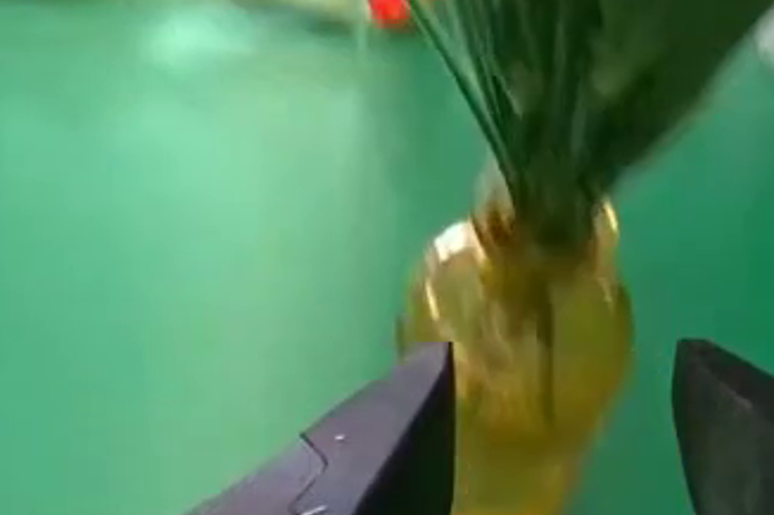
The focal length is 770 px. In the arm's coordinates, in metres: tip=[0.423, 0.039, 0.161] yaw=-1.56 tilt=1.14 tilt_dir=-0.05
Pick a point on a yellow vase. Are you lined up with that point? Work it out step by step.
Yellow vase: at (516, 345)
Going straight down, the gripper lands: below the picture
Offset right in the picture ≈ 0.003 m
Offset up in the picture ≈ 0.051 m
Picture right, in the arm's axes = (cos(yaw), sin(yaw)) = (cos(-1.56), sin(-1.56)) = (0.011, -1.000)
Picture up, in the arm's axes = (-sin(yaw), cos(yaw)) = (1.000, 0.011)
Move = offset right × picture right + offset up × picture up = 0.003 × (0.011, -1.000) + 0.051 × (1.000, 0.011) = (0.051, -0.002) m
New position = tip + move = (0.423, 0.039) + (0.051, -0.002) = (0.474, 0.037) m
Length of the move = √(0.051² + (-0.002)²) = 0.051 m
Lined up (within 0.02 m)? 0.051 ≥ 0.02, so no
